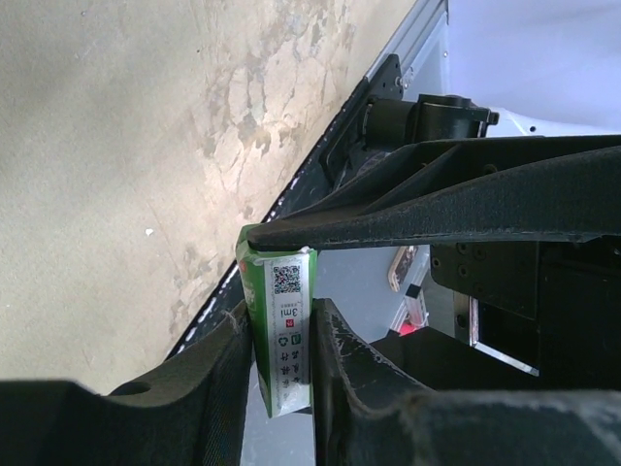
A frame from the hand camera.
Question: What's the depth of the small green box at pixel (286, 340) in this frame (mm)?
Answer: The small green box at pixel (286, 340) sits about 127 millimeters away.

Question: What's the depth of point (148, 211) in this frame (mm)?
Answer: Point (148, 211) sits about 294 millimeters away.

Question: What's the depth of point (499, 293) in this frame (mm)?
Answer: Point (499, 293) sits about 149 millimeters away.

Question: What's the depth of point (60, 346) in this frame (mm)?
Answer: Point (60, 346) sits about 263 millimeters away.

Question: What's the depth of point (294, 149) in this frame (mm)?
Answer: Point (294, 149) sits about 425 millimeters away.

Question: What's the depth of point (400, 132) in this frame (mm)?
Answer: Point (400, 132) sits about 481 millimeters away.

